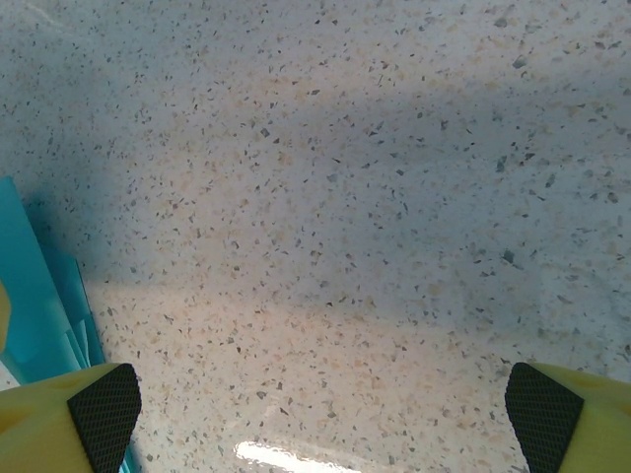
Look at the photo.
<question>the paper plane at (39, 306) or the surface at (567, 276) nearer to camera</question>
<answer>The surface at (567, 276)</answer>
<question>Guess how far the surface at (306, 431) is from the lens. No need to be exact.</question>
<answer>0.15 m</answer>
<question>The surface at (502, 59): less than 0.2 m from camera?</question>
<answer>Yep</answer>
